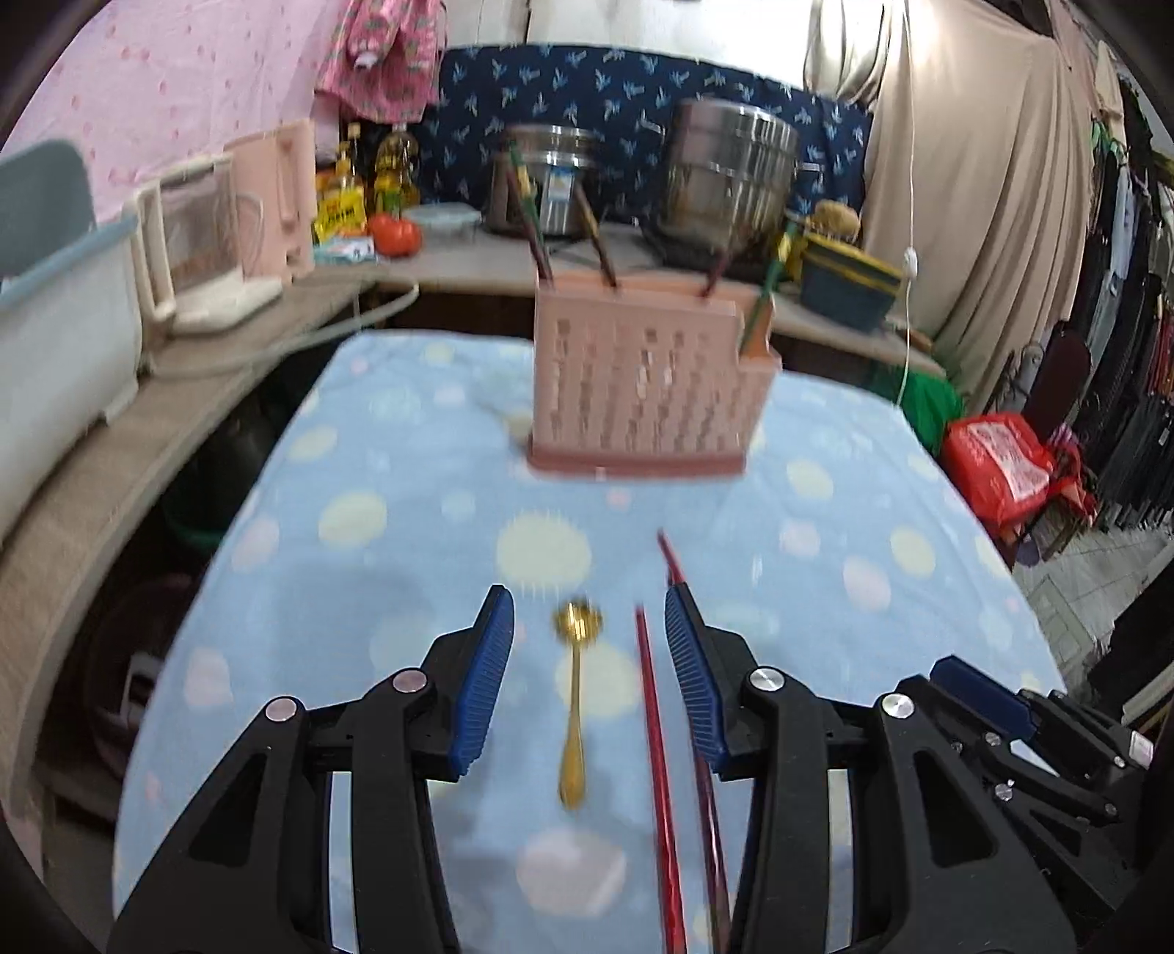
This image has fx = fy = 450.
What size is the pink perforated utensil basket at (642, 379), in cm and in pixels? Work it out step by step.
True span ≈ 15.9 cm
Edges: (651, 477), (661, 275)
Span in pixels = sqrt((661 - 651)^2 + (477 - 275)^2) = 202 px
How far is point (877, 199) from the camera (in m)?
0.827
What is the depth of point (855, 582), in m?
0.291
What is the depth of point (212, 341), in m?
0.362
